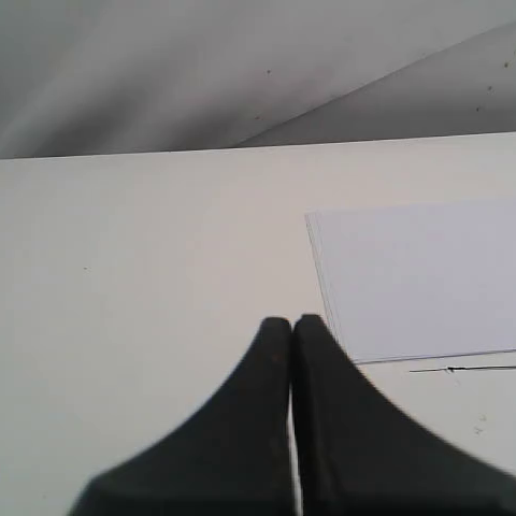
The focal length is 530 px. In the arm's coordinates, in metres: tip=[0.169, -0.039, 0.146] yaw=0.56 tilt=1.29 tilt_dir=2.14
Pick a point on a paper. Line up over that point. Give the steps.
Paper: at (484, 276)
Spot straight below the gripper: below the image
Gap right in the image ≈ 0.159 m
Gap up in the image ≈ 0.258 m
Image right, in the arm's axes = (cos(yaw), sin(yaw)) = (cos(0.56), sin(0.56)) = (0.847, 0.531)
Image up, in the arm's axes = (-sin(yaw), cos(yaw)) = (-0.531, 0.847)
Move = gap right * image right + gap up * image up = 0.159 * (0.847, 0.531) + 0.258 * (-0.531, 0.847) = (-0.002, 0.303) m
Goal = tip + move = (0.169, -0.039) + (-0.002, 0.303) = (0.167, 0.264) m
Distance to move = sqrt((-0.002)^2 + 0.303^2) = 0.303 m
Lined up before moving (within 0.02 m)? 0.303 >= 0.02, so no
